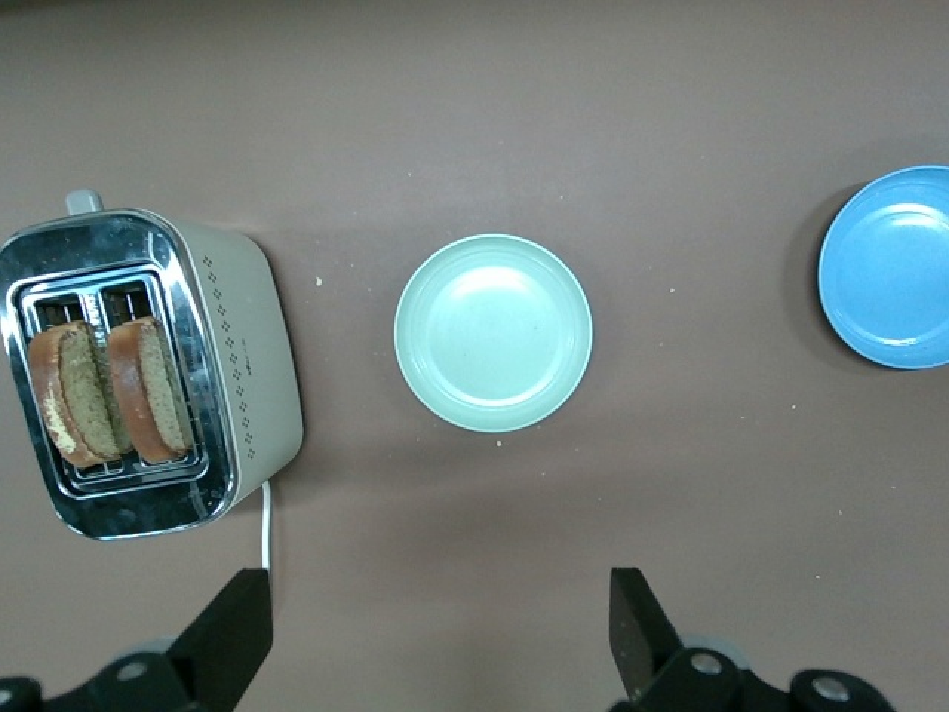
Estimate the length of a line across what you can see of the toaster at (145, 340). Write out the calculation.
Physical size ≈ 24.3 cm
Edges: (113, 210), (192, 525)
Size in the image = √((192 − 113)² + (525 − 210)²) = 325 px
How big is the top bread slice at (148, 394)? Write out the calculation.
Physical size ≈ 10.2 cm
Edges: (126, 322), (168, 460)
Size in the image = √((168 − 126)² + (460 − 322)²) = 144 px
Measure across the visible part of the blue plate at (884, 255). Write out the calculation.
Physical size ≈ 18.5 cm
Edges: (883, 177), (883, 364)
Size in the image = 364 − 177 = 187 px
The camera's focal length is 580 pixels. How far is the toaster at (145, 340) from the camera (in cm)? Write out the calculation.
Depth = focal length × physical size ÷ size in the image = 580 × 24.3 ÷ 325 = 43.4 cm
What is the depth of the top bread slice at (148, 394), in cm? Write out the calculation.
Depth = focal length × physical size ÷ size in the image = 580 × 10.2 ÷ 144 = 41.1 cm
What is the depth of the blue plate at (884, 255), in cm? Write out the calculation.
Depth = focal length × physical size ÷ size in the image = 580 × 18.5 ÷ 187 = 57.4 cm
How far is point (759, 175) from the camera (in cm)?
57.5
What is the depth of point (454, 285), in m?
0.584
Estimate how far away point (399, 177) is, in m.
0.583
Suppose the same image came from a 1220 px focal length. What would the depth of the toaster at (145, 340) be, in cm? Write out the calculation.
Depth = focal length × physical size ÷ size in the image = 1220 × 24.3 ÷ 325 = 91.2 cm
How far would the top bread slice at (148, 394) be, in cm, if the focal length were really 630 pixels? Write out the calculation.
Depth = focal length × physical size ÷ size in the image = 630 × 10.2 ÷ 144 = 44.6 cm
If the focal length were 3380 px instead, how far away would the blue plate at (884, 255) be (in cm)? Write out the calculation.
Depth = focal length × physical size ÷ size in the image = 3380 × 18.5 ÷ 187 = 334.4 cm
